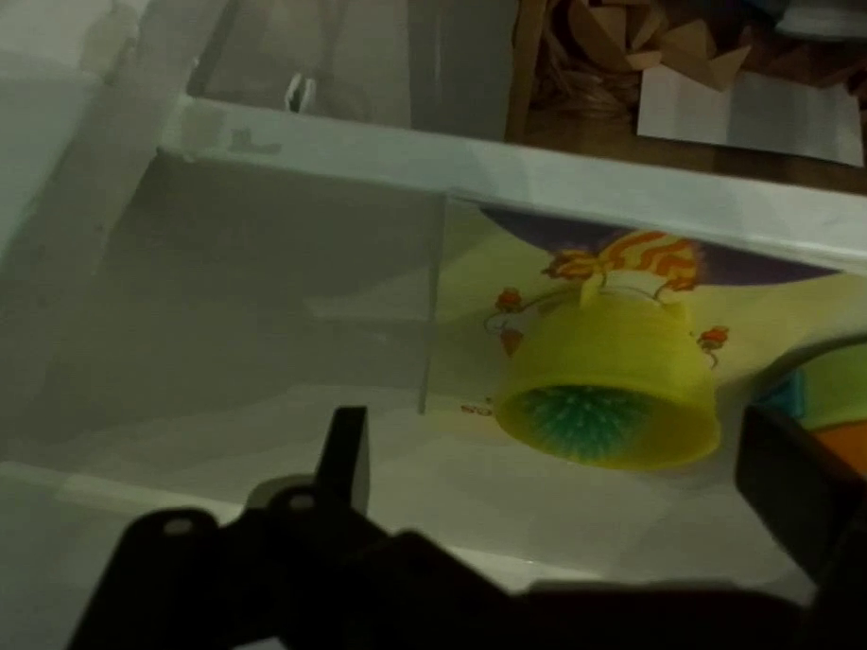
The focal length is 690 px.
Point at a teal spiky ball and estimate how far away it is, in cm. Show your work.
Pixel: (585, 419)
Opposite edges: (527, 424), (646, 424)
Size in the image = 646 - 527 = 119 px
Real size ≈ 3.2 cm
Distance = focal length × real size / size in the image = 690 × 3.2 / 119 = 18.6 cm
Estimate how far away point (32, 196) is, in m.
0.132
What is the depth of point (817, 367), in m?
0.192
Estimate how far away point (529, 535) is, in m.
0.415
